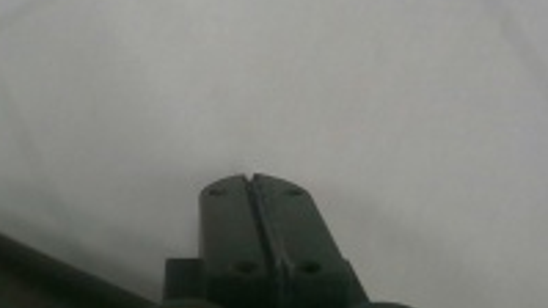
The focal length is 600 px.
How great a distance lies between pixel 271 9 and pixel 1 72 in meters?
0.057

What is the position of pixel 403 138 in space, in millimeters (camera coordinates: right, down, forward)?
(23, -3, 116)

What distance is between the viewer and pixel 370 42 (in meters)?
0.120

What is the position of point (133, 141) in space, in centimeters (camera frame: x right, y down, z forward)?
(-2.8, -0.2, 11.6)

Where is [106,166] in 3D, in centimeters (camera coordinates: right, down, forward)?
(-3.3, 0.2, 11.5)

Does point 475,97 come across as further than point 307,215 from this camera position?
Yes

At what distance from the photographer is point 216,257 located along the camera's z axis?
0.077 metres

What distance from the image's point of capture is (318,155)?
0.115 metres

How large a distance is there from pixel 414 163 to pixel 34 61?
0.078m

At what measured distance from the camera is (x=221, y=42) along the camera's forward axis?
12.0 cm

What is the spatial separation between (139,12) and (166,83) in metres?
0.016

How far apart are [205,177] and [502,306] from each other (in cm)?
5.8

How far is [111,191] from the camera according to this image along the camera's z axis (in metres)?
0.114

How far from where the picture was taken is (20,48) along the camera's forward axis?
0.120 meters

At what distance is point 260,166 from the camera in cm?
11.5

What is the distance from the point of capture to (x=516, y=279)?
111 mm

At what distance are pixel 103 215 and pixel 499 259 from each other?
7.3 cm

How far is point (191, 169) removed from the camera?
0.377 feet

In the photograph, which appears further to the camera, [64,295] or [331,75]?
[331,75]

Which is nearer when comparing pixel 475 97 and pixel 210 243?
pixel 210 243
